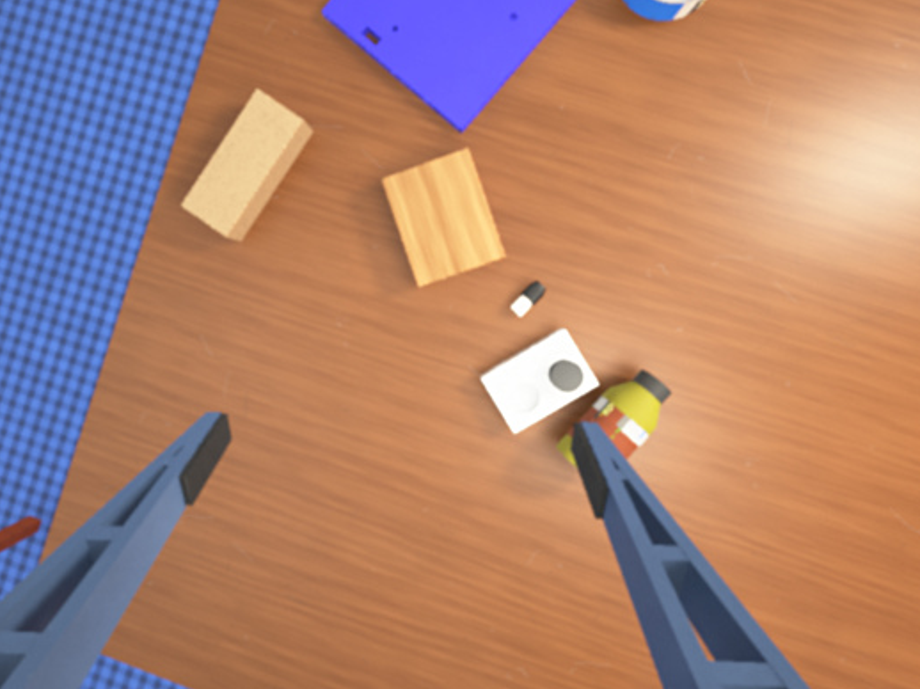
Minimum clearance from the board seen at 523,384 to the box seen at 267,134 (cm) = 25.5 centimetres
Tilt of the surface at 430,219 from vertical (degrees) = 90 degrees
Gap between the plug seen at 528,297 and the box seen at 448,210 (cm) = 3.3 centimetres
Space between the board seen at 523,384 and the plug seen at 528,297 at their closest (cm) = 2.9 centimetres
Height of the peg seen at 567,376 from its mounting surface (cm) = 1.2 centimetres
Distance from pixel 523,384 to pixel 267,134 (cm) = 31.4 centimetres
